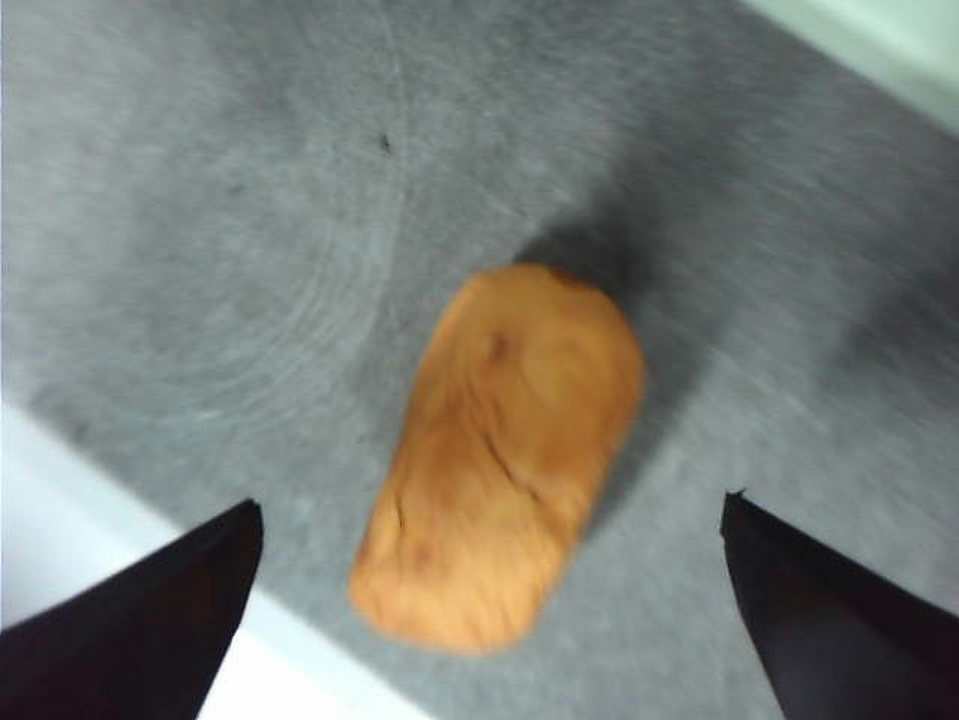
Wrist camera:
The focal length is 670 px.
The longest side of the orange-brown potato is approximately nine centimetres.
For the orange-brown potato, the width is four centimetres.
The distance between the lens and the orange-brown potato is thirteen centimetres.
